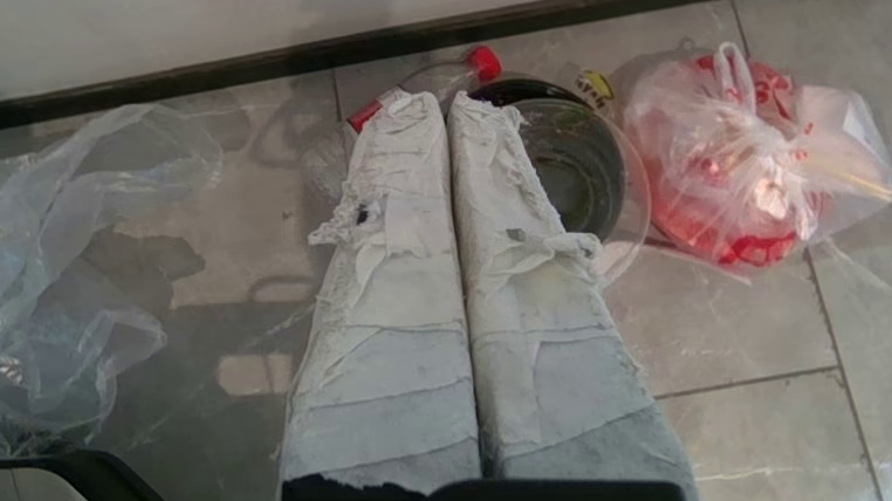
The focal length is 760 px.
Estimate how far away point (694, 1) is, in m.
0.758
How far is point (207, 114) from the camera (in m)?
0.761
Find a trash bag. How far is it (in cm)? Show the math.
Location: (762, 146)
Opposite edges: (648, 185), (870, 115)
Span in pixels = sqrt((870 - 648)^2 + (185 - 115)^2) = 233 px
Actual span ≈ 18.9 cm
Distance from the camera = focal length * actual span / span in pixels = 760 * 18.9 / 233 = 61.6 cm
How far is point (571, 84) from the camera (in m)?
0.748
